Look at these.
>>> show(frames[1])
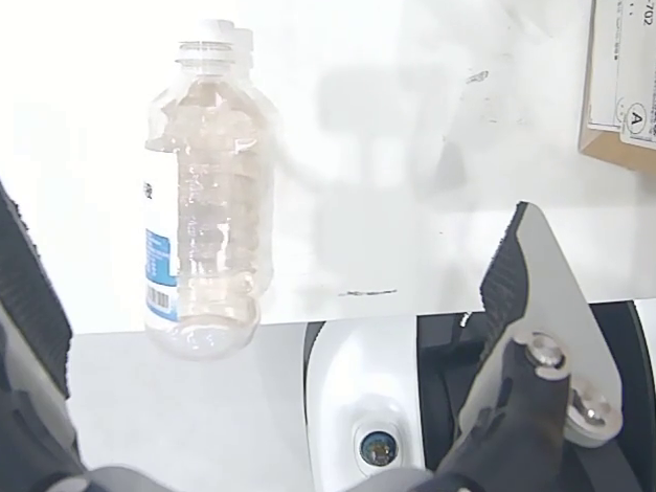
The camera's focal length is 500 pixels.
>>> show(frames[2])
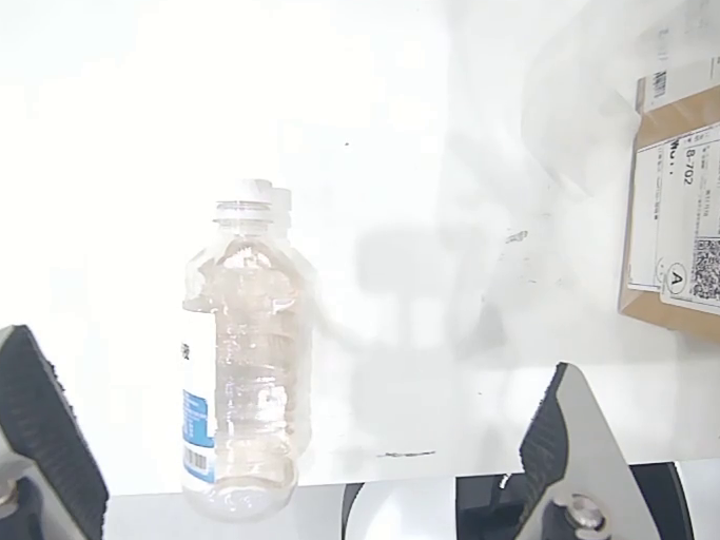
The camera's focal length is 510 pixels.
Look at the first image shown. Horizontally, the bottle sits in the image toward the left.
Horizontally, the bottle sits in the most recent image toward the left.
